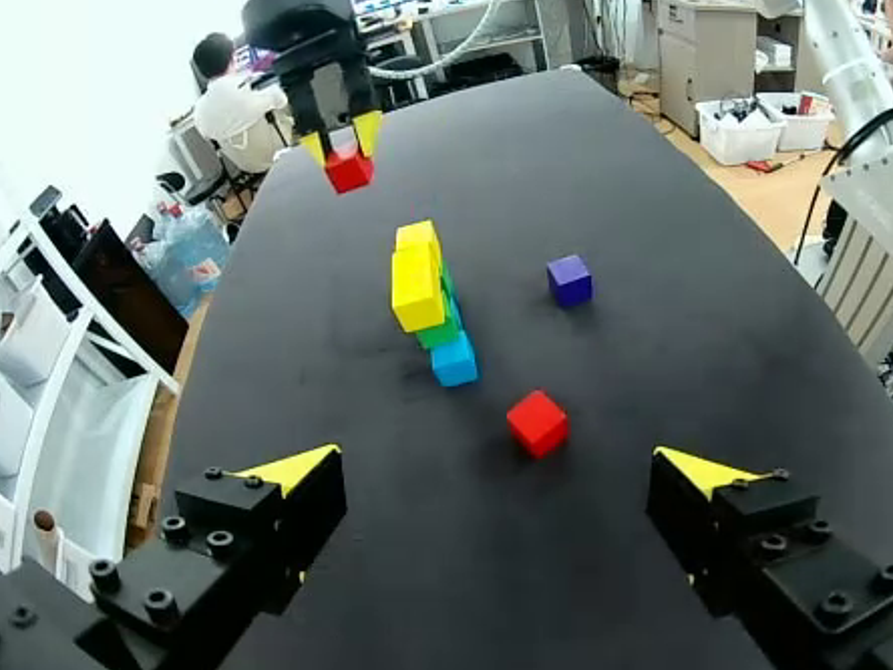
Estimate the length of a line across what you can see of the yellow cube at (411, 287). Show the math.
Real size ≈ 3.5 cm
Edge pixels: (392, 291), (439, 283)
Size in pixels = √((439 − 392)² + (291 − 283)²) = 48 px
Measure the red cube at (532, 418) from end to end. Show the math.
Real size ≈ 4.1 cm
Edge pixels: (517, 403), (558, 445)
Size in pixels = √((558 − 517)² + (445 − 403)²) = 59 px
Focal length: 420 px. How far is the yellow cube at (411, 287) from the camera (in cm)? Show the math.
Distance from the camera = focal length × real size ÷ size in pixels = 420 × 3.5 ÷ 48 = 30.6 cm
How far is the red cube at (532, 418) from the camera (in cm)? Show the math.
Distance from the camera = focal length × real size ÷ size in pixels = 420 × 4.1 ÷ 59 = 29.2 cm
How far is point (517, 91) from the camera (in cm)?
76.0
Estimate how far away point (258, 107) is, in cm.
168.9
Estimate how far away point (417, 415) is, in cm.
32.8
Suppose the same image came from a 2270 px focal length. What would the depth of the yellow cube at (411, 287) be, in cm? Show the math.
Distance from the camera = focal length × real size ÷ size in pixels = 2270 × 3.5 ÷ 48 = 165.5 cm
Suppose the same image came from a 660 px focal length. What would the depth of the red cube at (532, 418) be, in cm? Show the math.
Distance from the camera = focal length × real size ÷ size in pixels = 660 × 4.1 ÷ 59 = 45.9 cm
